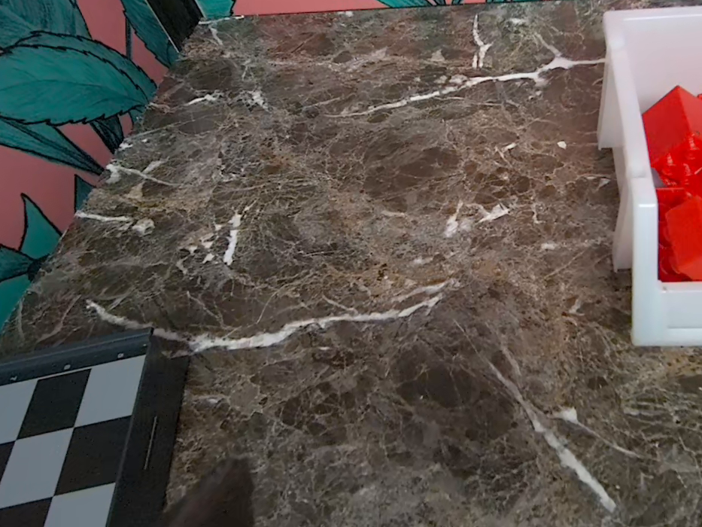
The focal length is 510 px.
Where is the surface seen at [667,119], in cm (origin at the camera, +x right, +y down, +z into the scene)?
(18.6, -7.9, 25.9)

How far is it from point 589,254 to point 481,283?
0.068 m

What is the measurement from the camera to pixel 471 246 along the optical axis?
31.0cm

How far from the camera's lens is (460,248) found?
0.312 m

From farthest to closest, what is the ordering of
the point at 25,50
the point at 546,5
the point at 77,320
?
1. the point at 25,50
2. the point at 546,5
3. the point at 77,320

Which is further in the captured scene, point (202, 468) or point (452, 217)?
point (452, 217)

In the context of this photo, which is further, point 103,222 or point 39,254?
point 39,254

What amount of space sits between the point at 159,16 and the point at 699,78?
1.695ft

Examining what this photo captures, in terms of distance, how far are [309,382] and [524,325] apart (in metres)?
0.121

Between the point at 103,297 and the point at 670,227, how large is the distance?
346 mm

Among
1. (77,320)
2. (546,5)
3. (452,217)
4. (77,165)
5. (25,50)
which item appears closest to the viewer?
(452,217)

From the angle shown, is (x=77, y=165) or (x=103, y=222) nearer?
(x=103, y=222)

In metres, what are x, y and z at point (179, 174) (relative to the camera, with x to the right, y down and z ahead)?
(-0.123, -0.066, 0.420)

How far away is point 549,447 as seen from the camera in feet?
0.792

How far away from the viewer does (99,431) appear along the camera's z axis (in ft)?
0.920

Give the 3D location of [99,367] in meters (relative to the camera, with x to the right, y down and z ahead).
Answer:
(-0.119, 0.045, 0.300)

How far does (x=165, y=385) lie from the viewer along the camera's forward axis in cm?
30.8

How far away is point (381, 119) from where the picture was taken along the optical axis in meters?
0.391

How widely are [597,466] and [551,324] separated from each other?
0.070 meters

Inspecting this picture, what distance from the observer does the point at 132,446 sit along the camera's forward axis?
10.85 inches

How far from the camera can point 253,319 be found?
0.332 meters

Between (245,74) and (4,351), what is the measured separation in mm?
249

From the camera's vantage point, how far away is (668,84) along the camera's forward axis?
0.938ft
